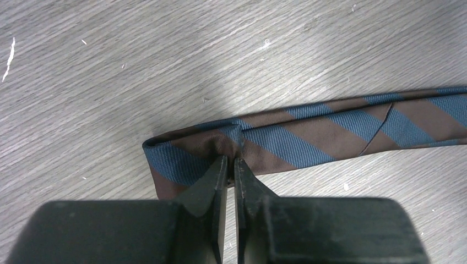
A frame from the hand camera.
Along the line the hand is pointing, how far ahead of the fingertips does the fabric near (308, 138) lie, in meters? About 0.02 meters.
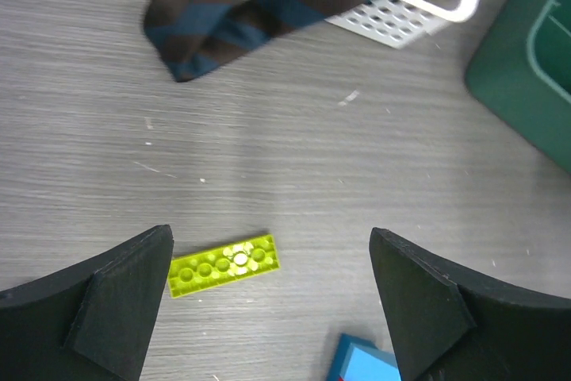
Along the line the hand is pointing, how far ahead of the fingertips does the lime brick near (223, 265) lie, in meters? About 0.06 meters.
